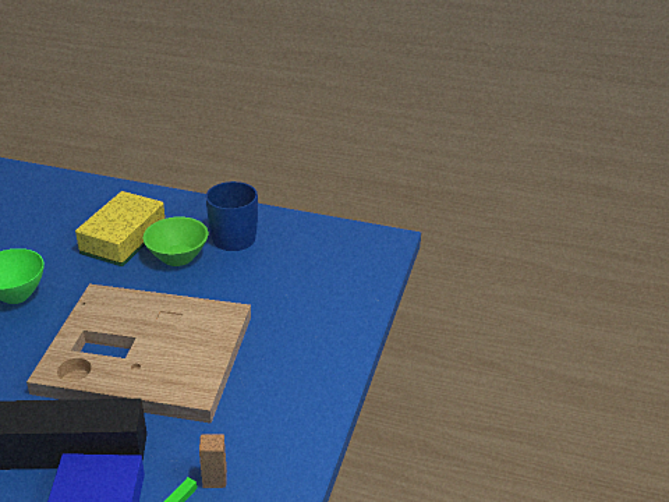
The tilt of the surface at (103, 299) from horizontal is 0 deg.
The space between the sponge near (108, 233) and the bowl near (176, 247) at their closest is 0.5 inches.
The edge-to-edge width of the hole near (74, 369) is 1.5 inches.
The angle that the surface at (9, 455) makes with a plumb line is 0 deg.
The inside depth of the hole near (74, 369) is 0.8 inches.
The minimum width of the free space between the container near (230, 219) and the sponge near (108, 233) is 2.8 inches.
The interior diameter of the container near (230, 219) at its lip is 2.6 inches.
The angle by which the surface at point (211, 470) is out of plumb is 0 deg.
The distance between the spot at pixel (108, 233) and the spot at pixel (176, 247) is 3.8 inches.
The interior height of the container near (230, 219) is 2.8 inches.
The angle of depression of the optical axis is 36 deg.
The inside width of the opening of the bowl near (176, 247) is 3.2 inches.
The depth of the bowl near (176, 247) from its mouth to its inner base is 1.3 inches.
